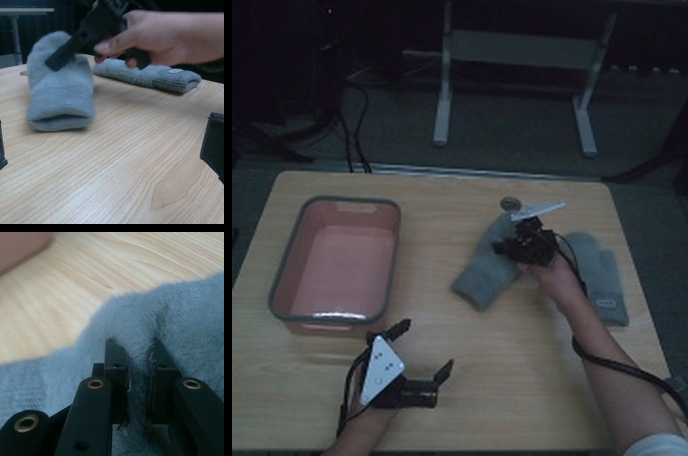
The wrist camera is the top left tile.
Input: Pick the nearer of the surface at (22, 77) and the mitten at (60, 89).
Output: mitten at (60, 89)
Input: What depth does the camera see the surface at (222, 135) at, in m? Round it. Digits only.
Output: 0.08
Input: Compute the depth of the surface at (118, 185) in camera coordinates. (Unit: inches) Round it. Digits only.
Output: 7
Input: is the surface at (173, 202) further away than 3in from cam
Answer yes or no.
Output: Yes
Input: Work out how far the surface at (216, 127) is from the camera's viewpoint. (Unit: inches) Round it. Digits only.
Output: 3
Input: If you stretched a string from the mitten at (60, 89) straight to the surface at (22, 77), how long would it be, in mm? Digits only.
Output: 216
